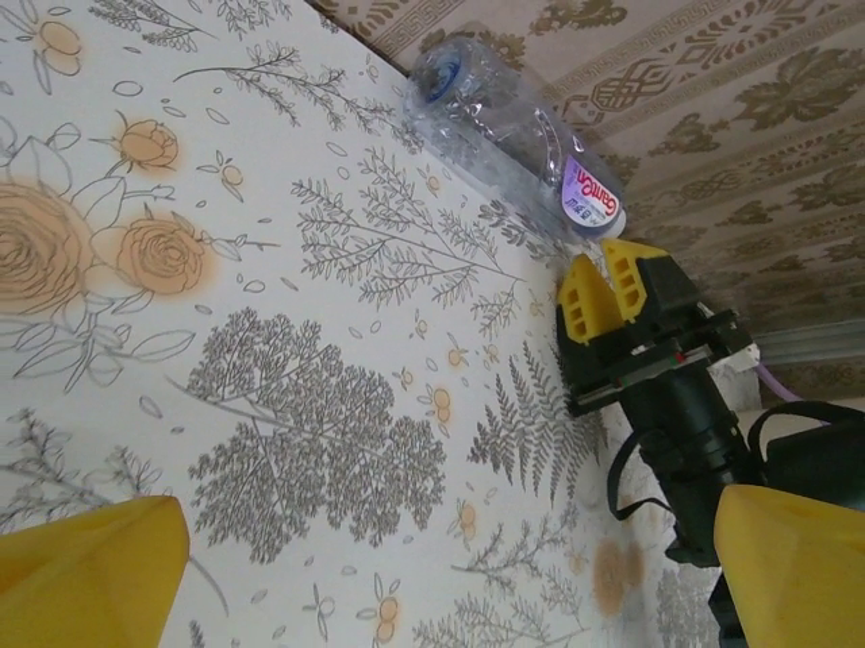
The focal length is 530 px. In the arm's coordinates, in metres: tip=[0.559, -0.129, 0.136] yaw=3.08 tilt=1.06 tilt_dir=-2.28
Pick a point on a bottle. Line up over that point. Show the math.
Bottle: at (488, 124)
Spot straight below the gripper: (185, 510)
Error right in the image ≈ 0.125 m
Error up in the image ≈ 0.201 m
Image right, in the arm's axes = (cos(yaw), sin(yaw)) = (cos(3.08), sin(3.08)) = (-0.998, 0.062)
Image up, in the arm's axes = (-sin(yaw), cos(yaw)) = (-0.062, -0.998)
Move = error right × image right + error up × image up = 0.125 × (-0.998, 0.062) + 0.201 × (-0.062, -0.998) = (-0.137, -0.193) m
Target = tip + move = (0.559, -0.129) + (-0.137, -0.193) = (0.422, -0.322) m
Length of the move = √((-0.137)² + (-0.193)²) = 0.237 m
Lined up to begin with (within 0.02 m)? 0.237 ≥ 0.02, so no
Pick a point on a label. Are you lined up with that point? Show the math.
Label: at (589, 203)
Spot straight below the gripper: (185, 510)
Error right in the image ≈ 0.197 m
Error up in the image ≈ 0.173 m
Image right, in the arm's axes = (cos(yaw), sin(yaw)) = (cos(3.08), sin(3.08)) = (-0.998, 0.062)
Image up, in the arm's axes = (-sin(yaw), cos(yaw)) = (-0.062, -0.998)
Move = error right × image right + error up × image up = 0.197 × (-0.998, 0.062) + 0.173 × (-0.062, -0.998) = (-0.207, -0.160) m
Target = tip + move = (0.559, -0.129) + (-0.207, -0.160) = (0.352, -0.289) m
Length of the move = √((-0.207)² + (-0.160)²) = 0.262 m
Lined up (within 0.02 m)? 0.262 ≥ 0.02, so no
